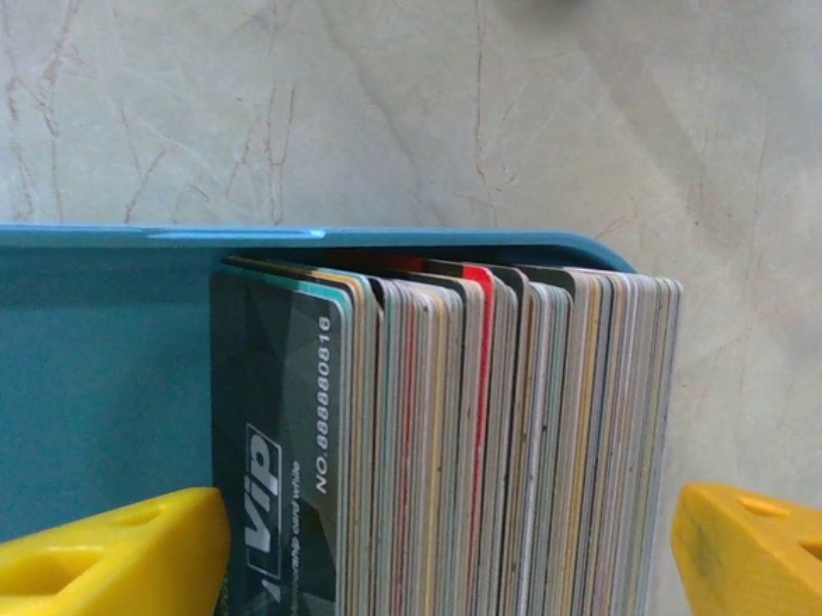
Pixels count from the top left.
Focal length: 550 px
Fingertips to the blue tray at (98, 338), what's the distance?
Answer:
About 7.8 centimeters.
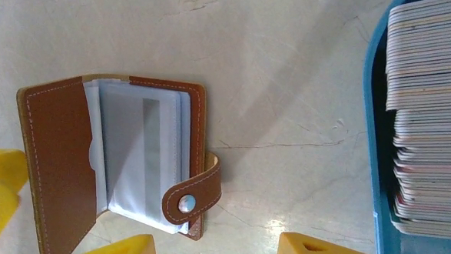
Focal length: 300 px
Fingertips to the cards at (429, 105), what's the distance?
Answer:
About 7.3 centimeters.
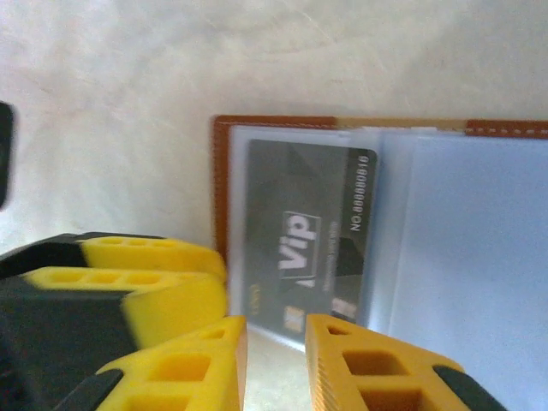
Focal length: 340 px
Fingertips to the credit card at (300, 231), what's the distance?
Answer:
About 5.3 centimeters.
